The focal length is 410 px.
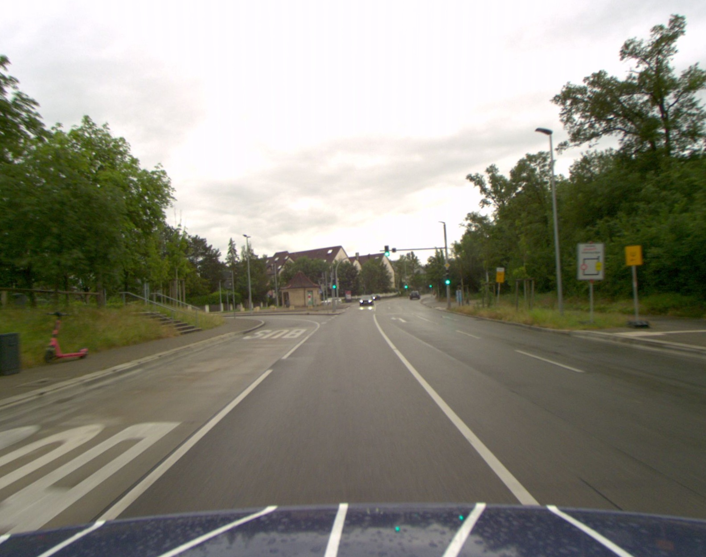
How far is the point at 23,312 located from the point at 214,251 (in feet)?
225

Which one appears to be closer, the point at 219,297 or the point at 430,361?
the point at 430,361

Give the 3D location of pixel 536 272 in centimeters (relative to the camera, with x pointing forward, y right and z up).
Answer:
(3473, 1546, 39)

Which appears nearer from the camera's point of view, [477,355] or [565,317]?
[477,355]

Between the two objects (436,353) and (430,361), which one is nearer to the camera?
(430,361)

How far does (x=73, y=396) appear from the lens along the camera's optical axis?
272 inches

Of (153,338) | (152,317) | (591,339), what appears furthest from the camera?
(152,317)

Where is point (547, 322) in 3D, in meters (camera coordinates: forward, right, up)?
(16.35, 7.78, -1.81)

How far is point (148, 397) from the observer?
7068 millimetres

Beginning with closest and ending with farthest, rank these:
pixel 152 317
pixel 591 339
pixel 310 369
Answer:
pixel 310 369, pixel 591 339, pixel 152 317

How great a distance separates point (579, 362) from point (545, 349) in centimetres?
210

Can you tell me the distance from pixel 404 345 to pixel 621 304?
1452 centimetres

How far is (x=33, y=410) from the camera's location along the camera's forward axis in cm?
598

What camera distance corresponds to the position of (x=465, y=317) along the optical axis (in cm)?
2564

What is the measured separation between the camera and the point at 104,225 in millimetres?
12856

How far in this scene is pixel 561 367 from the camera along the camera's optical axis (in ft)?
28.0

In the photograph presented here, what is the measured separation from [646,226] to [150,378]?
81.7 feet

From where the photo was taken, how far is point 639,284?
72.9 feet

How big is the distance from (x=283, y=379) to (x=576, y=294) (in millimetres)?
24760

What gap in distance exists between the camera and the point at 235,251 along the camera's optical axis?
73.6 meters

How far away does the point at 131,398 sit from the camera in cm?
692

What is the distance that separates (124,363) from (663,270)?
916 inches

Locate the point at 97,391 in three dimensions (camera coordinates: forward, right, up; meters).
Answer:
(7.53, -4.88, -2.17)
